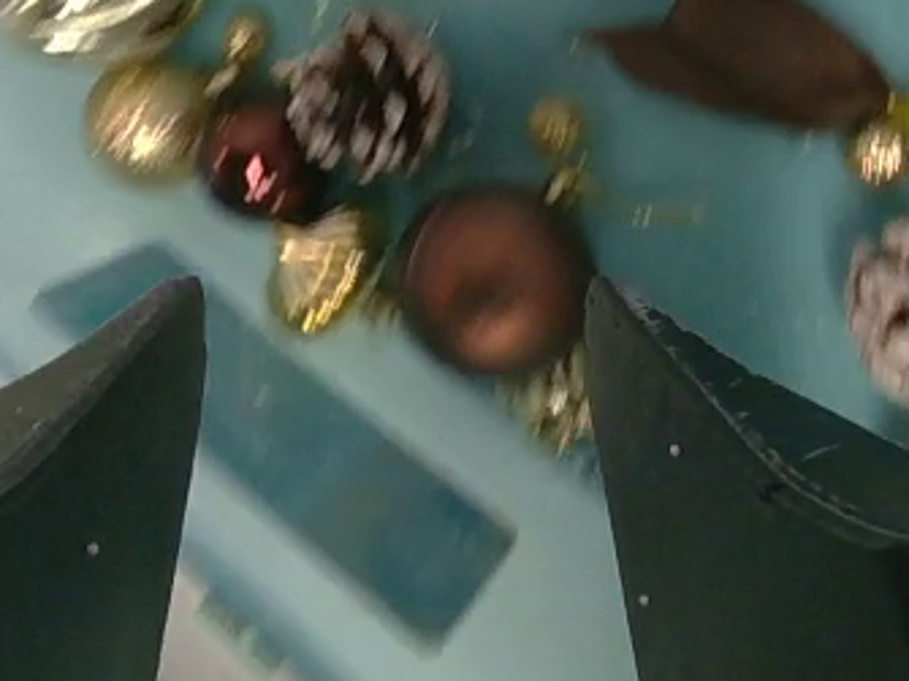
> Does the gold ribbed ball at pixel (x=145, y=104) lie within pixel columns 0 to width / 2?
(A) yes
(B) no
(A)
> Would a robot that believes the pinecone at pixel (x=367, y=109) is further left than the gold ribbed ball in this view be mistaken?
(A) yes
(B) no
(A)
